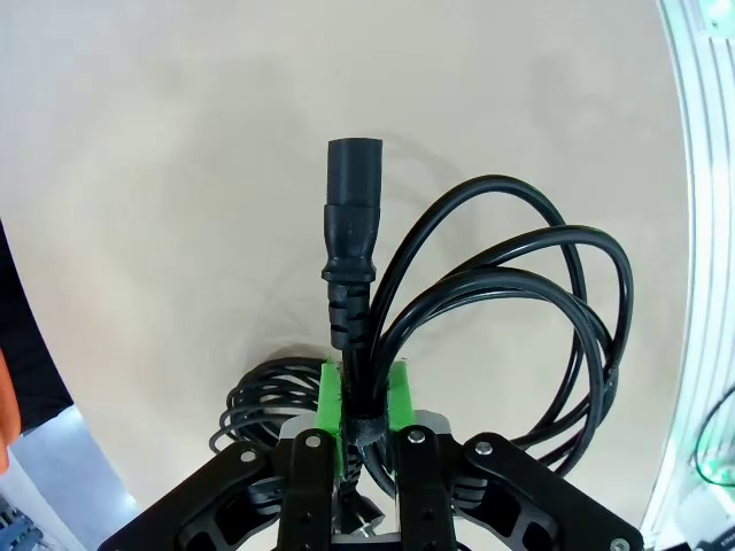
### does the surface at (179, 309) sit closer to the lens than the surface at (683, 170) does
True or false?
False.

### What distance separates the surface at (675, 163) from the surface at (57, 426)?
Around 263.7 centimetres.

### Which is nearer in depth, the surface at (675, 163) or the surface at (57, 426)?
The surface at (675, 163).

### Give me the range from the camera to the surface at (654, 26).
Around 18.5 centimetres.

